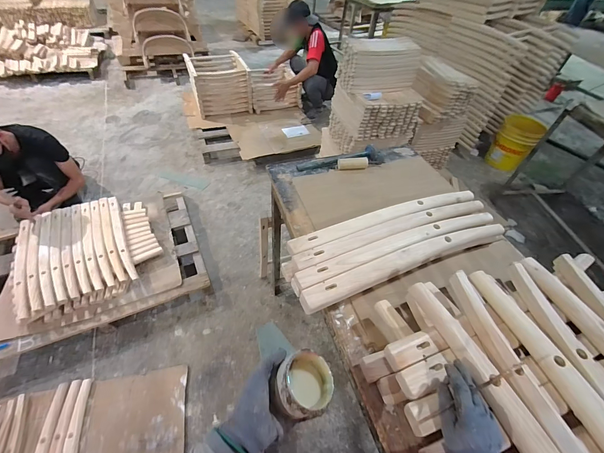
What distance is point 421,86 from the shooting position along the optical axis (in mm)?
1887

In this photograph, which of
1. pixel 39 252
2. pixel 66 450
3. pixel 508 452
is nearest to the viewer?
pixel 508 452

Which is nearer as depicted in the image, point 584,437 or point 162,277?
point 584,437

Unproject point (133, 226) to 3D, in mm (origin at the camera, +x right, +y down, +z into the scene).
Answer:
(-936, -2, 1561)

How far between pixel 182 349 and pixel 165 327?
0.158 meters

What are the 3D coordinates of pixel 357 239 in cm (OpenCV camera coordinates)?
(14.1, 3.3, 70.9)

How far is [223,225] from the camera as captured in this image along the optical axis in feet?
6.117

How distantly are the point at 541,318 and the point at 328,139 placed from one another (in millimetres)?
1737

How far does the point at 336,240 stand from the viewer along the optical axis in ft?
2.303

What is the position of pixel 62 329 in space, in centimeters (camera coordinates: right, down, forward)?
(-106.1, 45.7, 124.0)

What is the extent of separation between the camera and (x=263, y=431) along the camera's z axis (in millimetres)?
352

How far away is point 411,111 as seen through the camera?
1669mm

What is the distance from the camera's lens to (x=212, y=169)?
7.449 feet

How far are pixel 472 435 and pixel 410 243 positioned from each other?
0.412 meters

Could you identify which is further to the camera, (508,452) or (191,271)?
(191,271)

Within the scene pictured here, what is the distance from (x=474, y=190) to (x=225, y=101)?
92.40 inches

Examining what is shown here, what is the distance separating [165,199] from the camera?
1813 mm

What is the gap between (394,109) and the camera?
5.305 feet

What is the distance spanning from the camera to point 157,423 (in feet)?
3.700

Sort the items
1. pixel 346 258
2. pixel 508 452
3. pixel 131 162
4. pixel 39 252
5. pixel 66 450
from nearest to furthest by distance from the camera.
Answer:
pixel 508 452 → pixel 346 258 → pixel 66 450 → pixel 39 252 → pixel 131 162

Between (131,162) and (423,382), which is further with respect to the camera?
(131,162)

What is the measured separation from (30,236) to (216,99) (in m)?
1.730

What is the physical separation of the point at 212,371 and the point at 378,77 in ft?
5.836
